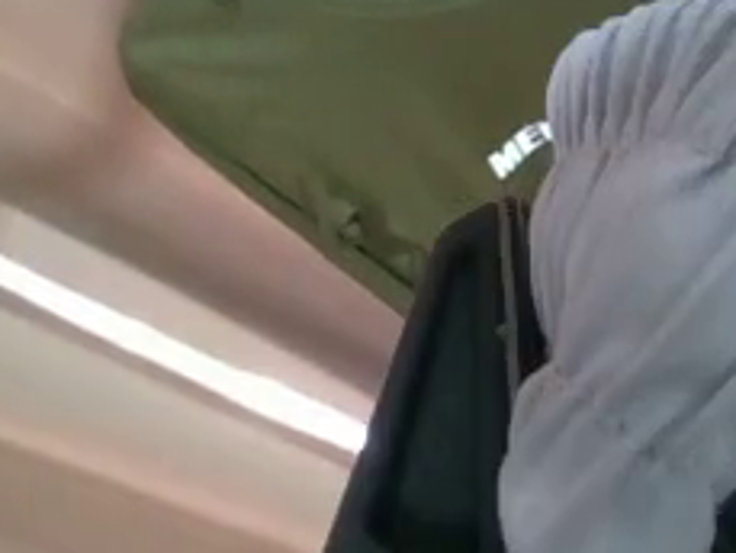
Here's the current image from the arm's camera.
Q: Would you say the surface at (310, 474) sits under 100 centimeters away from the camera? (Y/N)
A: Y
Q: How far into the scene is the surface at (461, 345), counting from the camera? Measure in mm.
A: 98 millimeters
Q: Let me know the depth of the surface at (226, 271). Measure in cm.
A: 73.2 centimeters
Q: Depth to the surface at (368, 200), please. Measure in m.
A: 0.691 meters
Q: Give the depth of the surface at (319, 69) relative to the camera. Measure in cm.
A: 58.2 centimeters
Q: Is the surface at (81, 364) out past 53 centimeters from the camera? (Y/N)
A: Y
